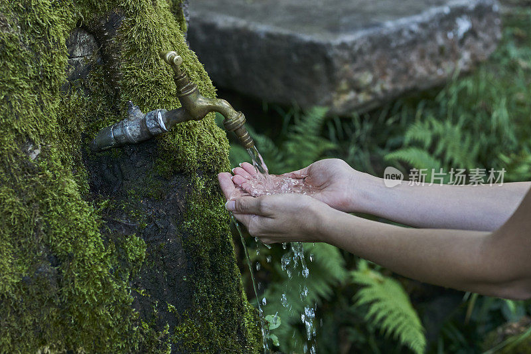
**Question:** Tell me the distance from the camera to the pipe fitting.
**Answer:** 0.946 meters

